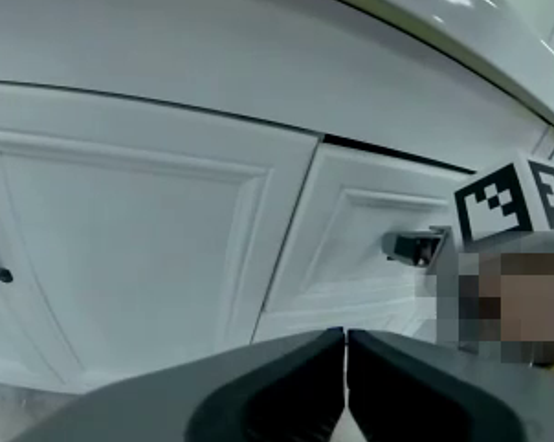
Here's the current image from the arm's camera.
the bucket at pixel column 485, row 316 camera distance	Not in this picture
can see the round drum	0
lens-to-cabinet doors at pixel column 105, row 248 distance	23.8 centimeters
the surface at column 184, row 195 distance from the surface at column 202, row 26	12.2 centimeters
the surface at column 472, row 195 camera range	17.0 centimeters
